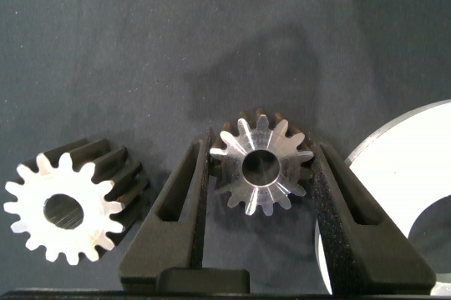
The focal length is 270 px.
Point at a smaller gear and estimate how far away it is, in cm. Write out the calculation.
Position in the image: (72, 200)
Edge pixels: (60, 148), (97, 259)
Apparent span = √((97 - 60)² + (259 - 148)²) = 117 px
Real span ≈ 5.0 cm
Distance from the camera = focal length × real span / apparent span = 270 × 5.0 / 117 = 11.5 cm
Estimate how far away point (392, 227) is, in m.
0.076
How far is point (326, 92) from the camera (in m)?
0.123
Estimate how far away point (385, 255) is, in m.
0.068
